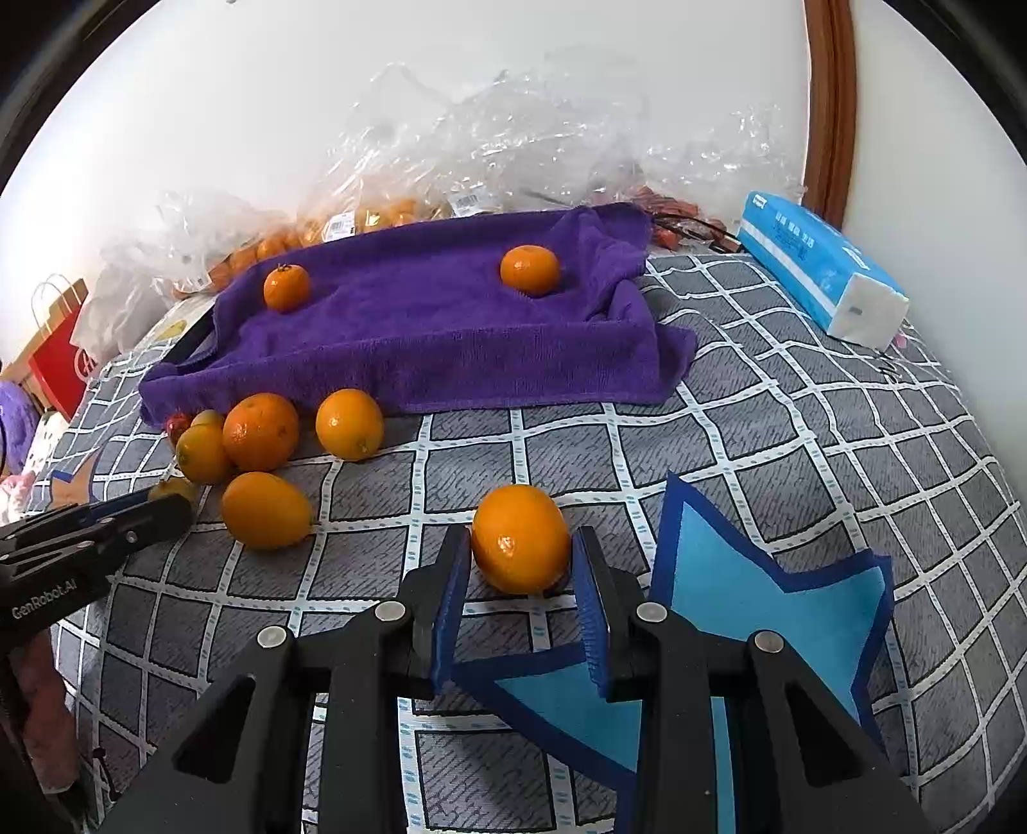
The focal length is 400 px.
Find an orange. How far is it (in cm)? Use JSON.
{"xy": [520, 552], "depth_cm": 10.0}
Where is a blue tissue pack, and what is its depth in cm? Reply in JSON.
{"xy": [822, 270], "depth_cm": 19.6}
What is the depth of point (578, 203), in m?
0.338
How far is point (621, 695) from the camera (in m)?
0.063
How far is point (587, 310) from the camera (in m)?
0.218
